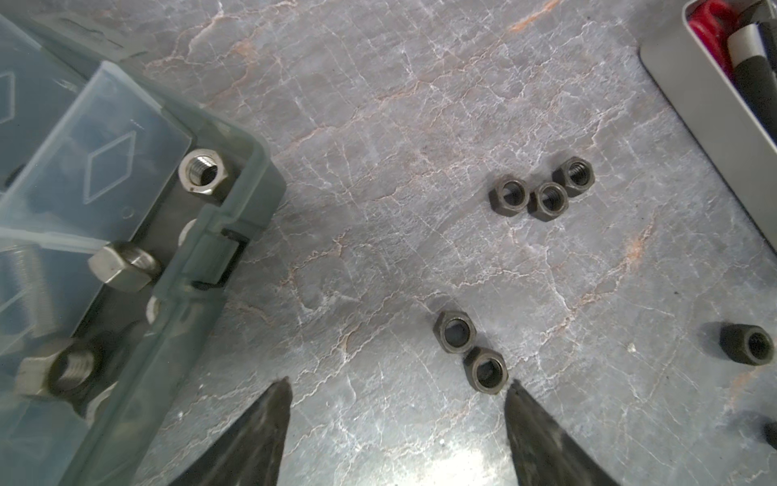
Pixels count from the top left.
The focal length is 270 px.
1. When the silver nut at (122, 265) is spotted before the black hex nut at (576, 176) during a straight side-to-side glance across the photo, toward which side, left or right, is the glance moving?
right
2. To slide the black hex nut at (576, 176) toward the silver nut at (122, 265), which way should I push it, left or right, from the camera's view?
left
